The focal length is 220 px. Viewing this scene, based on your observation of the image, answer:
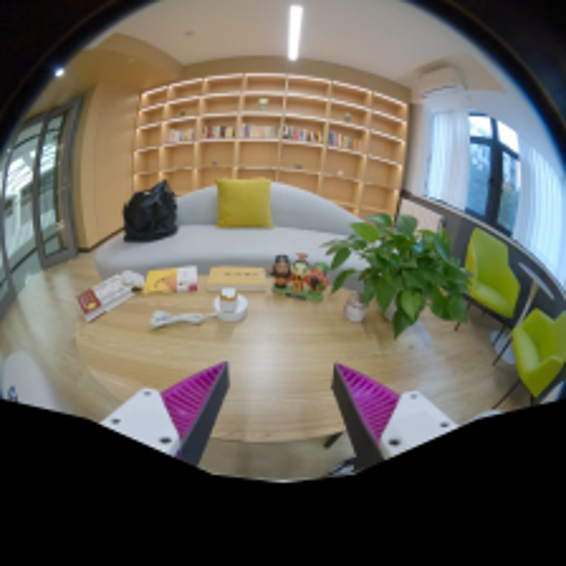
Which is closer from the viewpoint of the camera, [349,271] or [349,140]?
[349,271]

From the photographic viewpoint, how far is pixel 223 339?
534 mm

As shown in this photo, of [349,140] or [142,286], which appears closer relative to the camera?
[142,286]

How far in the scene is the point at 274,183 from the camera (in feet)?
5.270

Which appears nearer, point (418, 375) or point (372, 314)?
point (418, 375)

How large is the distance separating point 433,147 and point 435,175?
447mm

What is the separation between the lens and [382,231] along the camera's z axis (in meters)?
0.536

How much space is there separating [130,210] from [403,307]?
53.81 inches

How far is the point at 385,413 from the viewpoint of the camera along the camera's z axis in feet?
0.278

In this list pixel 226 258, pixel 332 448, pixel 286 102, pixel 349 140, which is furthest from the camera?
pixel 349 140

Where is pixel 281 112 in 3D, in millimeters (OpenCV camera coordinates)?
(-21, -2159, 2192)

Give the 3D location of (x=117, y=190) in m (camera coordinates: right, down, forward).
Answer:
(-2.192, -1.208, 2.088)

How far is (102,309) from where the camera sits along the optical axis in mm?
514

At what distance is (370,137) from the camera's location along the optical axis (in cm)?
227.5

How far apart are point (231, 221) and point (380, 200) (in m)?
2.486

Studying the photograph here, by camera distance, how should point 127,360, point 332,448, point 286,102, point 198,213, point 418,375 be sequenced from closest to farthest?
point 127,360 → point 418,375 → point 332,448 → point 198,213 → point 286,102

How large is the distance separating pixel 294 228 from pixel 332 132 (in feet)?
6.189

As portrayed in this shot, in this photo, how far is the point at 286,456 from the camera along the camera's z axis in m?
0.611

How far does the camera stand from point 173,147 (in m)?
2.390

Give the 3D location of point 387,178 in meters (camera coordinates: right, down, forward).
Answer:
(1.547, -1.541, 2.749)

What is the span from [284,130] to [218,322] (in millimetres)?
2731

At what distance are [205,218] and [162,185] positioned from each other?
421 millimetres

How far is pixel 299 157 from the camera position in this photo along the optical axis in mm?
2583
